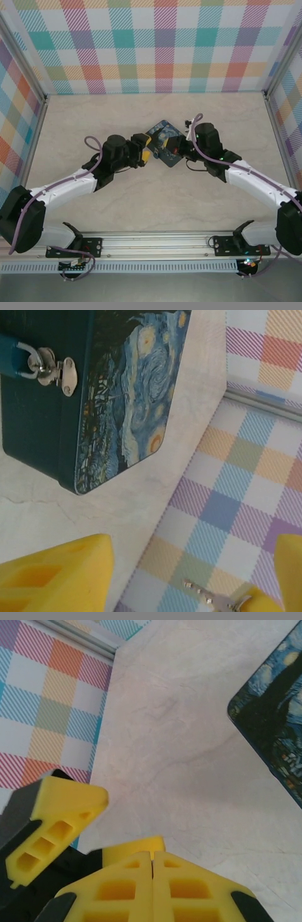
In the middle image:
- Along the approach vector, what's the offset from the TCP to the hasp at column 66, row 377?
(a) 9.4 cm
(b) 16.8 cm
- (a) 9.4 cm
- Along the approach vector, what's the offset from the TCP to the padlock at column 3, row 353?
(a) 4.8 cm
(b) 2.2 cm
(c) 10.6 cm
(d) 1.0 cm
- (c) 10.6 cm
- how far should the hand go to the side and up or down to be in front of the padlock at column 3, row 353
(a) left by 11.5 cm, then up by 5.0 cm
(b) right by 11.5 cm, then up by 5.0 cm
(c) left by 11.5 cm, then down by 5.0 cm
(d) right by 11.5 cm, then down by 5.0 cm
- (a) left by 11.5 cm, then up by 5.0 cm
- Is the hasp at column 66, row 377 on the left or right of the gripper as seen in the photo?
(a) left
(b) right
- (a) left
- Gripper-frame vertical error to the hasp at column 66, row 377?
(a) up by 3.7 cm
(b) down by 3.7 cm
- (a) up by 3.7 cm
